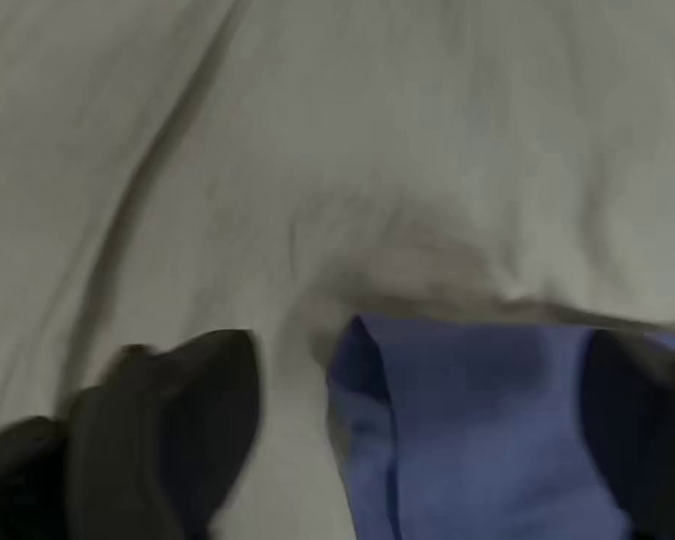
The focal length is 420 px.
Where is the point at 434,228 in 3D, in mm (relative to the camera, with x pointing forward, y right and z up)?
(138, 32, 13)

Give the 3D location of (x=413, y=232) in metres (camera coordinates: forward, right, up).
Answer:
(0.137, 0.025, 0.012)

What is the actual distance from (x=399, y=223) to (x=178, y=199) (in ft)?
0.24

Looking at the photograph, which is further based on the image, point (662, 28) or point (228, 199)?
point (662, 28)

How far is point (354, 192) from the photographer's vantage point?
138 millimetres

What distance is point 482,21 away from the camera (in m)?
0.15

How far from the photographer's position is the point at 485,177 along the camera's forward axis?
141mm

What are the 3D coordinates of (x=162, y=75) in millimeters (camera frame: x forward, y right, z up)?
(140, -69, 68)

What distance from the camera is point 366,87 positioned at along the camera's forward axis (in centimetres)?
14.4

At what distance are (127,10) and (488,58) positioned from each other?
15.7cm

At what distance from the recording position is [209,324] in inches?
5.12

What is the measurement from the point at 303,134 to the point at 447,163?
5.2 cm

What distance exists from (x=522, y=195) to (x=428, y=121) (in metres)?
0.04

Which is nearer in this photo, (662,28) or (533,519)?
(533,519)

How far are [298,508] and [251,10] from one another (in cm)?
18.0

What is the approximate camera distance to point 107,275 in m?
0.13

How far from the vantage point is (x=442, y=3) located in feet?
0.49

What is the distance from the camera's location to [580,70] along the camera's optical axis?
0.495 ft

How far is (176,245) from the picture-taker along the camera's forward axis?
133mm

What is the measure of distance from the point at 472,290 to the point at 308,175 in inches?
2.61
